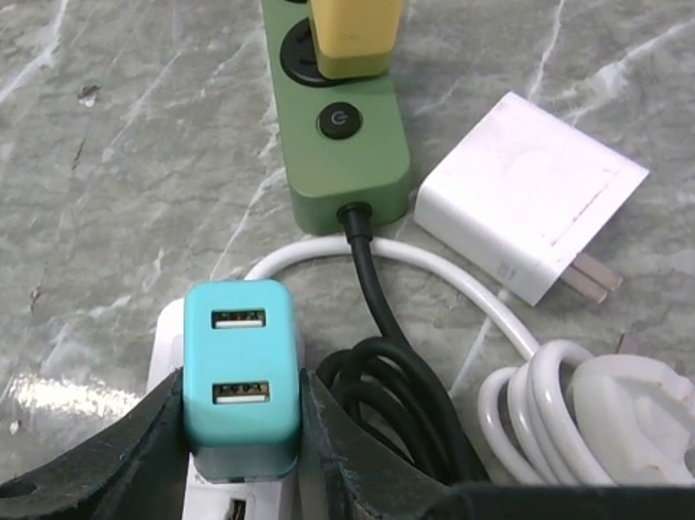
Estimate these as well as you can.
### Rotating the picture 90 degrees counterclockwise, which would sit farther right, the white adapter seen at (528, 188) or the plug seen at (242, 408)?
The plug.

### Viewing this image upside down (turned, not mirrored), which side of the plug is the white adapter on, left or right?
Left.

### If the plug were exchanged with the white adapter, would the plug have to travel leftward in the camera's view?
No.

